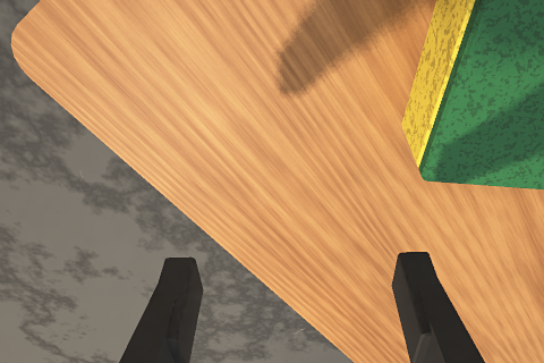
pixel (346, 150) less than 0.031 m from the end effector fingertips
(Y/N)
N

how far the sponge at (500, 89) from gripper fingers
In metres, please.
~0.078 m

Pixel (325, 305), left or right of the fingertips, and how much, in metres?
Right by 0.020 m

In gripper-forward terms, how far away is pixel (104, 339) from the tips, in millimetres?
~72 mm

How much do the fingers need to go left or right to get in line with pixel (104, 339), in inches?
Left by 4.9 in

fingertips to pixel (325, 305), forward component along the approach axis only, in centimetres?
~6.9 cm

